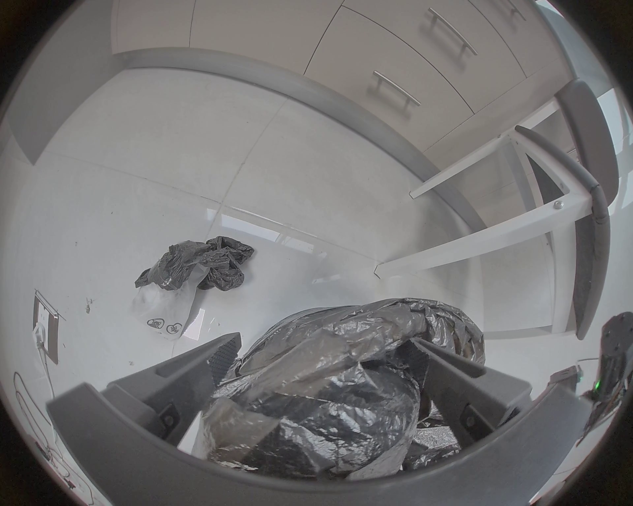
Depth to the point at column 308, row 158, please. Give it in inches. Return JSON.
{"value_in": 15.9}

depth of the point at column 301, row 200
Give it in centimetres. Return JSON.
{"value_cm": 36.3}

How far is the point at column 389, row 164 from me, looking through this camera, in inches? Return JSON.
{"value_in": 22.1}

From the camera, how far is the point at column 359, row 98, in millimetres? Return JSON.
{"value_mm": 378}

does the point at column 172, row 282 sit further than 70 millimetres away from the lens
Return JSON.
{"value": true}

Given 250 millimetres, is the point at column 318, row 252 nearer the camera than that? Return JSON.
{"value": false}

